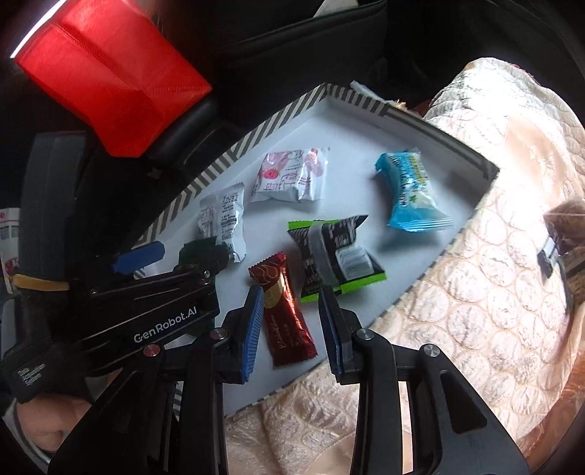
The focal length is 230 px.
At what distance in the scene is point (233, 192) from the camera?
0.690 ft

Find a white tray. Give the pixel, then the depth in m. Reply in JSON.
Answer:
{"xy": [219, 161], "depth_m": 0.234}

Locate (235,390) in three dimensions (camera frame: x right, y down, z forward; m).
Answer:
(-0.045, 0.127, 0.153)

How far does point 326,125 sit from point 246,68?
0.439 feet

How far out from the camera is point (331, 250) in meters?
0.141

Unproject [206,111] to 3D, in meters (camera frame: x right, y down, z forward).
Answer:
(-0.118, -0.181, 0.269)

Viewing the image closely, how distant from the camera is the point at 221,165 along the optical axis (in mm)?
239

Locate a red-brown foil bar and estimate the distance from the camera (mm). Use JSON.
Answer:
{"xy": [283, 311], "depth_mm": 158}

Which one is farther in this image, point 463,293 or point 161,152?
point 161,152

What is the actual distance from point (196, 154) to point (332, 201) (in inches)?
8.28

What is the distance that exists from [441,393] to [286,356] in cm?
12.3

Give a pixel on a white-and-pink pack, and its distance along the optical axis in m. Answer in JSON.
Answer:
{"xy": [293, 175], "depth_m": 0.198}

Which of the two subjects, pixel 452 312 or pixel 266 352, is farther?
pixel 266 352

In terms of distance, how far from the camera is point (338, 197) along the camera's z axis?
0.635 ft

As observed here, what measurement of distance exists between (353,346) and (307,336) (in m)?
0.082

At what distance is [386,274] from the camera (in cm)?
15.0

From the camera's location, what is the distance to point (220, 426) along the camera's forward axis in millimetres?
43

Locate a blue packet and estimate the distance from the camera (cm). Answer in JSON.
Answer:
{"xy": [410, 190], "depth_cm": 14.2}

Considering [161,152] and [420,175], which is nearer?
[420,175]

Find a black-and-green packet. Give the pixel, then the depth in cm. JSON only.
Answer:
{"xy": [336, 256], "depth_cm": 13.9}

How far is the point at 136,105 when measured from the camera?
7.40 inches

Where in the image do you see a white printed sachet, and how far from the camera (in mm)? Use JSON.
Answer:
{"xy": [223, 223], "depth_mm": 201}

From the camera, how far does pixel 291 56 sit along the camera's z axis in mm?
239
